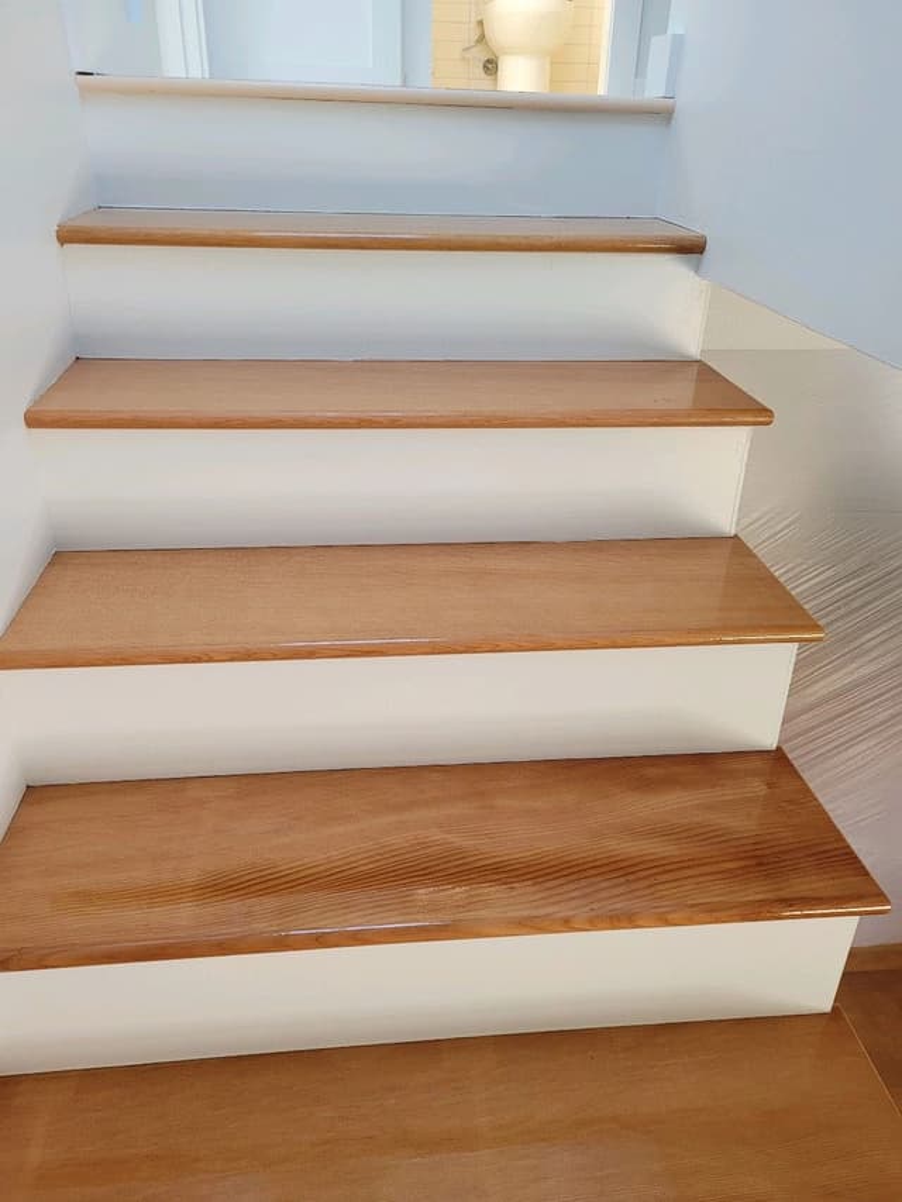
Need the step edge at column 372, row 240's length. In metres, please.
around 0.90 m
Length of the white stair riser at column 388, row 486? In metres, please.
around 0.93 m
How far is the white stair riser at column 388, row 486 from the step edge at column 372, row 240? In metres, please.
around 0.35 m
